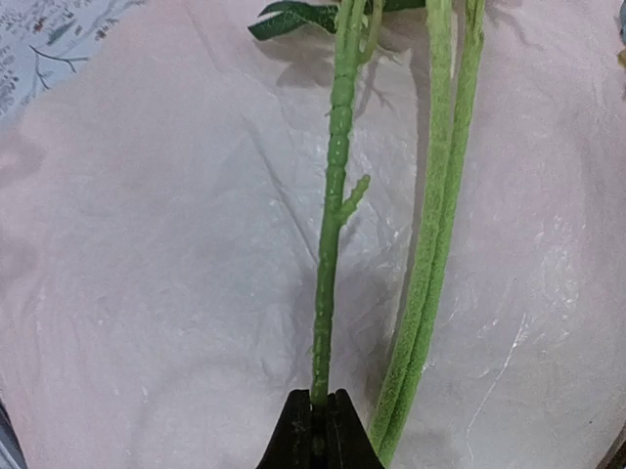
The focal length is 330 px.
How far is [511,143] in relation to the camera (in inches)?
4.89

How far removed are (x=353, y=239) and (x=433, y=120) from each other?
5.9 centimetres

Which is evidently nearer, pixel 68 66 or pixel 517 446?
pixel 517 446

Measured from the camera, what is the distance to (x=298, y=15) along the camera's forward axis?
12.1 cm

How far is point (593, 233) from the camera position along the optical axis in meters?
0.115

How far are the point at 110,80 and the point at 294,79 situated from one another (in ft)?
0.370

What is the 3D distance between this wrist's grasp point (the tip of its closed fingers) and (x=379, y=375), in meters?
0.034

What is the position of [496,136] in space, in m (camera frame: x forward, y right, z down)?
(0.125, 0.079, -0.042)

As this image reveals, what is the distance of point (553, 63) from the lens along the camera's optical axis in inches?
4.93

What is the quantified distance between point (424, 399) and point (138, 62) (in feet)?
0.719

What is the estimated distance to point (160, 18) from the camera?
0.507 ft

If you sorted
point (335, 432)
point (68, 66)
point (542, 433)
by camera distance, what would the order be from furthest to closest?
point (68, 66) → point (542, 433) → point (335, 432)

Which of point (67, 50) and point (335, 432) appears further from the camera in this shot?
point (67, 50)

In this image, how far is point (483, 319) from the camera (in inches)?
4.65

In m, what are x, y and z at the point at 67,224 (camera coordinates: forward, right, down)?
(0.143, -0.131, -0.005)

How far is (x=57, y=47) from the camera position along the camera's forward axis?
0.170 metres

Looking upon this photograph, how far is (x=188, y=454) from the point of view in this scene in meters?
0.126

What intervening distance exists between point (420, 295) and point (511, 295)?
1.61 inches

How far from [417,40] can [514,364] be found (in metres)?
0.151

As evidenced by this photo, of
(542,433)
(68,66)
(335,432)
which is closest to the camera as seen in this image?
(335,432)

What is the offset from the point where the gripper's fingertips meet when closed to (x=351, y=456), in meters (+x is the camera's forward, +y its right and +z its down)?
(-0.034, 0.006, -0.005)

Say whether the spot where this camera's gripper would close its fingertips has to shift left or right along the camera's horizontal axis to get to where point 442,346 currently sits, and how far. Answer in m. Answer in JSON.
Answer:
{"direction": "right", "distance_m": 0.049}

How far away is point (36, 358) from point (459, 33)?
29.4cm

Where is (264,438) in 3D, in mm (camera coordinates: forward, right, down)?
(123, -21, 88)

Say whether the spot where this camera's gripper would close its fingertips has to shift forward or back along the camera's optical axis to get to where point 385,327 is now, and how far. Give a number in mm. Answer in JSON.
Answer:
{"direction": "forward", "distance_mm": 27}

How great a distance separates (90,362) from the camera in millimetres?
135

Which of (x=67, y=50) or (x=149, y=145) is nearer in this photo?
(x=149, y=145)
